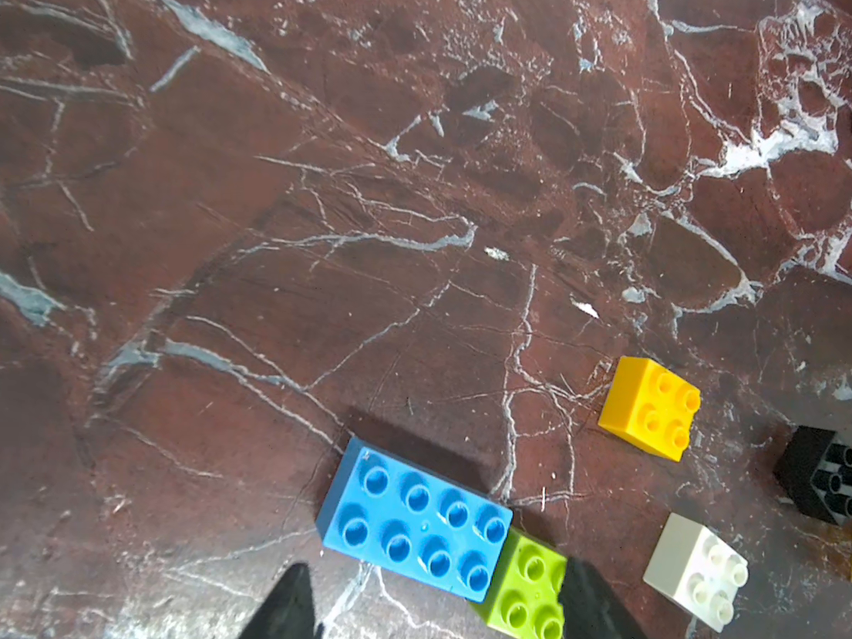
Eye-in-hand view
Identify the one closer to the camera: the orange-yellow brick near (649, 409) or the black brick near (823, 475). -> orange-yellow brick
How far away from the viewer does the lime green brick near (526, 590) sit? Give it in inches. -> 7.6
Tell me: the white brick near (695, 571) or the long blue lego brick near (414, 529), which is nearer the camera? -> long blue lego brick
